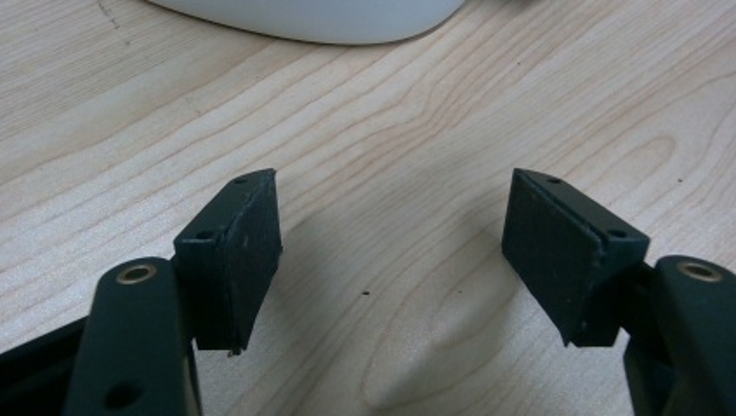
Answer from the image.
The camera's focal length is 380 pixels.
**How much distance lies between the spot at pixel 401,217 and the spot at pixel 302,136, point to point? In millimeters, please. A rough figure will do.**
It's about 42 mm.

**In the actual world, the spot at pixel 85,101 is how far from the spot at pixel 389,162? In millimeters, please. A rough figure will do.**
Somewhere around 106 mm.

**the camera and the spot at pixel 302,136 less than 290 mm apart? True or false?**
True.

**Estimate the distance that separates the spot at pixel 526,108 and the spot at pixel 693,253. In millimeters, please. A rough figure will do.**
Around 65 mm.

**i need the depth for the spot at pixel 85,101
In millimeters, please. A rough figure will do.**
I'd say 127 mm.

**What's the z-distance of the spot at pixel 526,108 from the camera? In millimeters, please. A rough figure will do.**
About 129 mm from the camera.

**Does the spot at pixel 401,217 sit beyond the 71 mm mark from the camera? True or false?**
True.

